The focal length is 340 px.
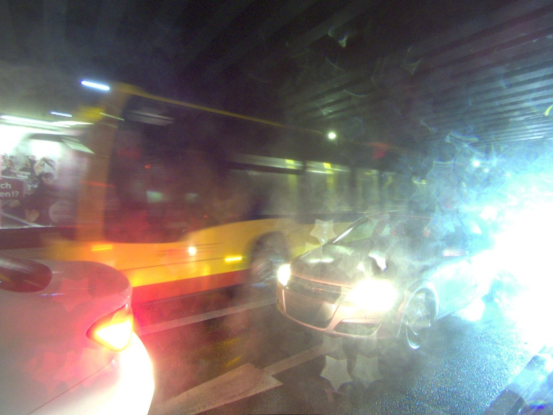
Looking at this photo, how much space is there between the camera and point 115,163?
4091 mm

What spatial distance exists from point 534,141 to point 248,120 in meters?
22.1

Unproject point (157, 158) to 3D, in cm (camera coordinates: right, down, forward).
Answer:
(-150, -59, 434)

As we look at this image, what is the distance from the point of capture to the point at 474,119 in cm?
1528

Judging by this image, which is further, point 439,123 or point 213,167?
point 439,123

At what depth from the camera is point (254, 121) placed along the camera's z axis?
5377 mm

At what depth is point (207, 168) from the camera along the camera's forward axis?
5.09 m

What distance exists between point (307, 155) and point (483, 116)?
12203 millimetres

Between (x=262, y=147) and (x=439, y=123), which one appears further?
(x=439, y=123)

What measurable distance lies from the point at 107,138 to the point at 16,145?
6.57m

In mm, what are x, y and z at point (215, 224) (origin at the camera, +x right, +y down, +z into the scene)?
(-873, 233, 4962)

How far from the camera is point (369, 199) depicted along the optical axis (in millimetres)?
10986

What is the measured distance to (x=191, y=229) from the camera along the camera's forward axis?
186 inches

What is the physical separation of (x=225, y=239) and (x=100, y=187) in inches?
71.4

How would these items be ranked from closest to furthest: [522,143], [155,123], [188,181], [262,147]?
[155,123] < [188,181] < [262,147] < [522,143]

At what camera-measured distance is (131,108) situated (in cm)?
416

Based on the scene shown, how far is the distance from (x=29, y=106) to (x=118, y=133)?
6.86m

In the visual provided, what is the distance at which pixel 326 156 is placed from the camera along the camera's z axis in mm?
6602

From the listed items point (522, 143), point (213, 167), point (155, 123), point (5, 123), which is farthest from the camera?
point (522, 143)

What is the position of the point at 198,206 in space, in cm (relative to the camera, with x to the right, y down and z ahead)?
(-108, -1, 477)

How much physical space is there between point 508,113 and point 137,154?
15.5 metres

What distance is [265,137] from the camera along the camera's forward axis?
552 centimetres

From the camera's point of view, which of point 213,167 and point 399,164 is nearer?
point 213,167
